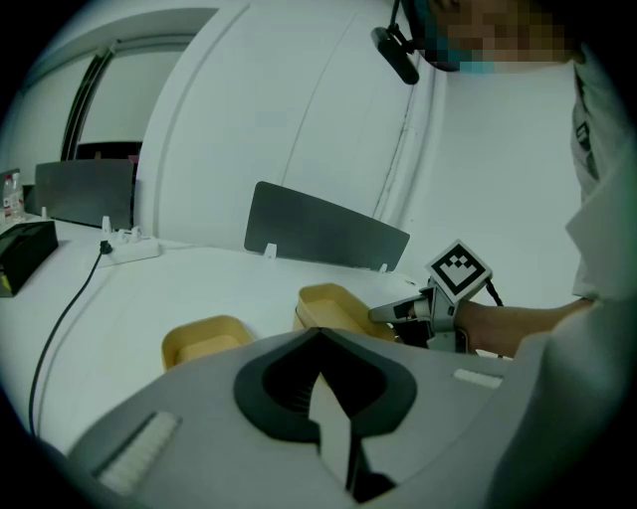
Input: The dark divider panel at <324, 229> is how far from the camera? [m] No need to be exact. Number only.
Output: 0.56
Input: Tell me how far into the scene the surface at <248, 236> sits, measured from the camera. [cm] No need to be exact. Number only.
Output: 47
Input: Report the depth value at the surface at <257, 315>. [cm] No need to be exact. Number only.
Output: 27
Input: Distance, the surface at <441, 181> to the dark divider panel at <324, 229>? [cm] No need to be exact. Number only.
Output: 86
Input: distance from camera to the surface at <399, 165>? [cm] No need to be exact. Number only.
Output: 63
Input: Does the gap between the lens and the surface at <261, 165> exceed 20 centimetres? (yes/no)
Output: Yes
